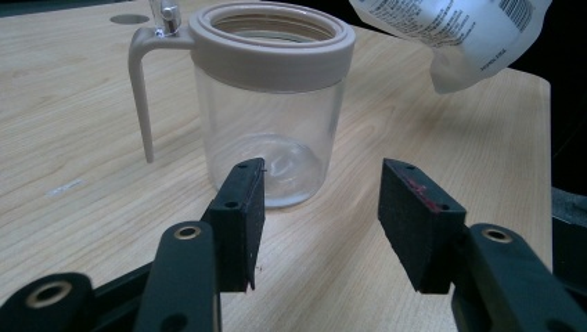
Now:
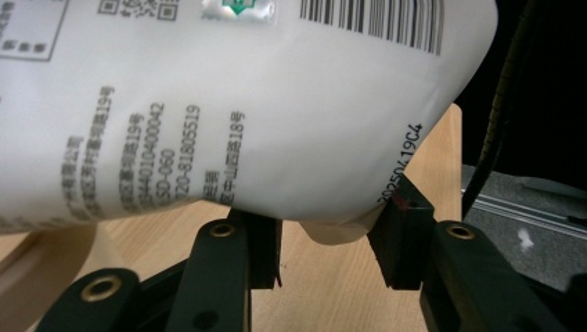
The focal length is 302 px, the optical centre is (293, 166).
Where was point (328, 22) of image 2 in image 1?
out of view
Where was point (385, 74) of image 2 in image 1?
out of view
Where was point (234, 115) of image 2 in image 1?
out of view
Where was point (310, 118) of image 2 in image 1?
out of view
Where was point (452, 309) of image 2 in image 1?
on the gripper
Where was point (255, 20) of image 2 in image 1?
out of view
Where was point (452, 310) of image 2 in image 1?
on the gripper
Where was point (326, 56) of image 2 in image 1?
out of view
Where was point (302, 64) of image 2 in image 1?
out of view
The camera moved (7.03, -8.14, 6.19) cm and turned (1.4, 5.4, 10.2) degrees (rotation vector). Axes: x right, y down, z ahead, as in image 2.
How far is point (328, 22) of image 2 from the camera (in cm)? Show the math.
In image 1: out of view, so can't triangulate
Depth ≈ 5.8 cm
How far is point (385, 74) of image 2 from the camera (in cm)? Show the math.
In image 1: out of view, so can't triangulate
Depth ≈ 6.0 cm
